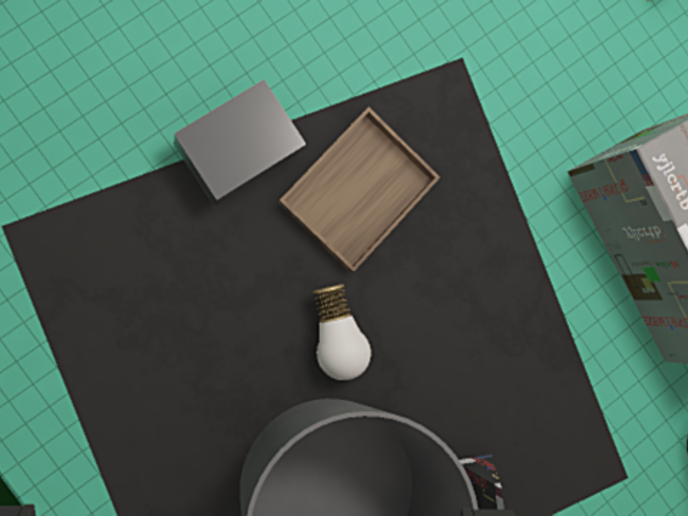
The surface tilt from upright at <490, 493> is 0 degrees.
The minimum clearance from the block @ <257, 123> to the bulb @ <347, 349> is 6.6 cm.
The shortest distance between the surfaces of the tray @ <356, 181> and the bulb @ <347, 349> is 1.0 cm.
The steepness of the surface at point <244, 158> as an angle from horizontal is 0 degrees.
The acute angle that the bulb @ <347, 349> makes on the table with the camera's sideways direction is 76 degrees.
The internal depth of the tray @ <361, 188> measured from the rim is 0.9 cm.
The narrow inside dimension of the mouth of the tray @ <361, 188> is 5.1 cm.
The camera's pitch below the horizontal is 77 degrees.
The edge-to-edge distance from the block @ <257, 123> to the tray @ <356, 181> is 1.0 cm.
